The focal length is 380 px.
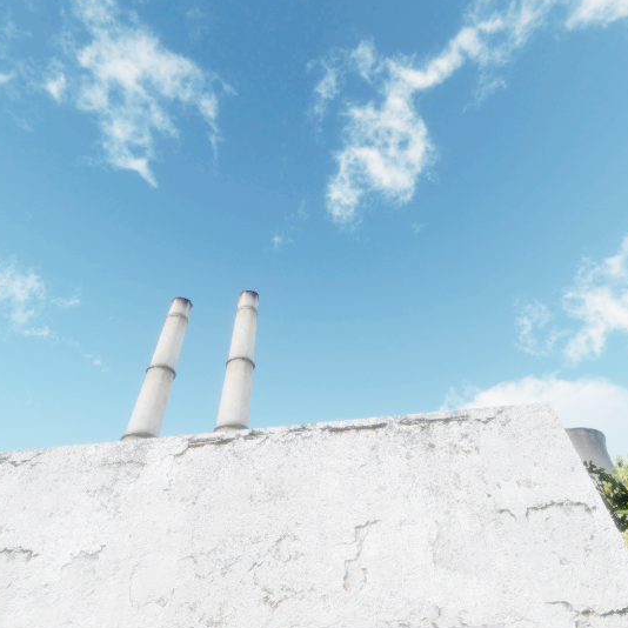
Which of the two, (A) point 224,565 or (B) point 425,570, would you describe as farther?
(A) point 224,565

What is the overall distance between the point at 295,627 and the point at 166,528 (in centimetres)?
229

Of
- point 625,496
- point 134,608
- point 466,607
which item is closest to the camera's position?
point 466,607

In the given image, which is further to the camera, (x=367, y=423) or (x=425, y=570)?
(x=367, y=423)

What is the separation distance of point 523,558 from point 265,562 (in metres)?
3.44

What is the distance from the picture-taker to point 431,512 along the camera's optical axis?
213 inches

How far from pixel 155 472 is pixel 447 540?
181 inches

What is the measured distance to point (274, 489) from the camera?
588 centimetres

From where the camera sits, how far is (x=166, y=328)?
35758mm

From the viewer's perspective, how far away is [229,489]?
5.97 meters

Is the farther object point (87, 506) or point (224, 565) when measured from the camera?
point (87, 506)

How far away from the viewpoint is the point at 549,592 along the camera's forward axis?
4634 mm

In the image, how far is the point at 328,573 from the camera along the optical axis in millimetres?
5062

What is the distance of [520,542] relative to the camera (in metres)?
5.02

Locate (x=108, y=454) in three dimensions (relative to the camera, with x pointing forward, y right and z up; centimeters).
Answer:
(662, -351, -245)

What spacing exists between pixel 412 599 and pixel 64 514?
528cm

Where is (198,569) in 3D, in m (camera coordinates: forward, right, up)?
(5.28, -1.58, -3.55)

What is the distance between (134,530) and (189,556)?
99 centimetres

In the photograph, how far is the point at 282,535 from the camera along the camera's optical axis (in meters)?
5.43

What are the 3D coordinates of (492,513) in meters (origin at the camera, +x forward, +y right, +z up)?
(5.29, 2.54, -2.86)

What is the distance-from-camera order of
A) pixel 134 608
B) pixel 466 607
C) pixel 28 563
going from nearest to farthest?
pixel 466 607 < pixel 134 608 < pixel 28 563

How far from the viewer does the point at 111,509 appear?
5.98m

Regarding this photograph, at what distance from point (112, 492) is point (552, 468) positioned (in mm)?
6852
